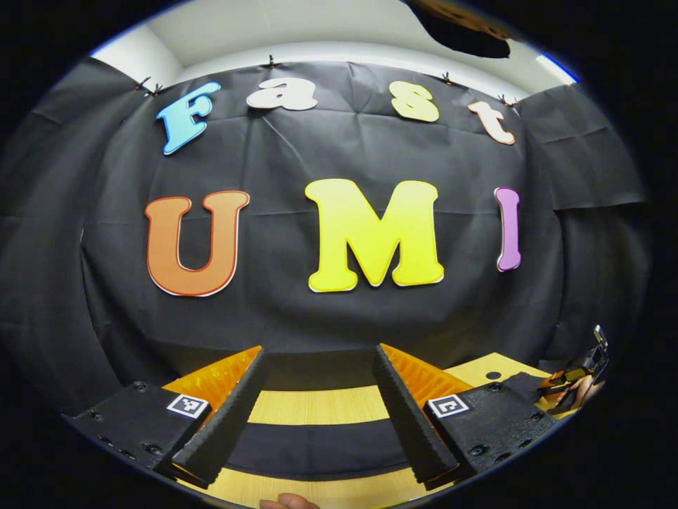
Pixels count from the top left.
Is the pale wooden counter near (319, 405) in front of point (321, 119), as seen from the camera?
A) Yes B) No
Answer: A
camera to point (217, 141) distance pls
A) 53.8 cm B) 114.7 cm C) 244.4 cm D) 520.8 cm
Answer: A
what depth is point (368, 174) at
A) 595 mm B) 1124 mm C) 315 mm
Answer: A
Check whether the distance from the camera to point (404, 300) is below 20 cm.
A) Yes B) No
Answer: B
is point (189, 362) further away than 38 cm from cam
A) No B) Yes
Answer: B
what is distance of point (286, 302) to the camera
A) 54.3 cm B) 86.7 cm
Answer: A
